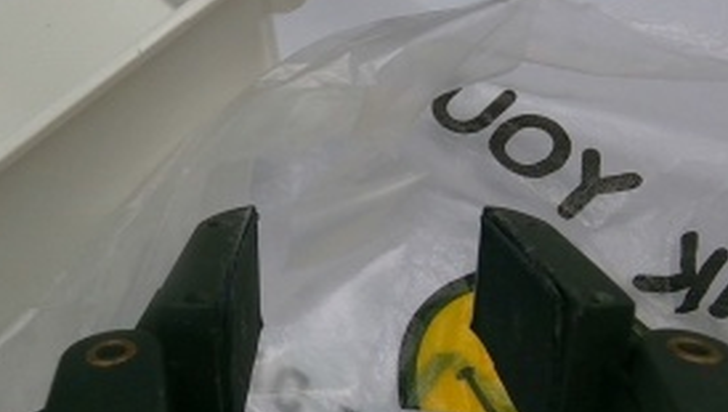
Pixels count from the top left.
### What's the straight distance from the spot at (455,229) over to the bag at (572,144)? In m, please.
0.050 meters

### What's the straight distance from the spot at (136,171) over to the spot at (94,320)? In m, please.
0.056 meters

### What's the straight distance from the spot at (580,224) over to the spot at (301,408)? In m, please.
0.111 meters

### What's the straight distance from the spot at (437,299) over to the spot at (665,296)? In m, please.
0.073 meters

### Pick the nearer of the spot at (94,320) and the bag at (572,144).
the spot at (94,320)

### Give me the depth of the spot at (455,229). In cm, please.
20.7 centimeters

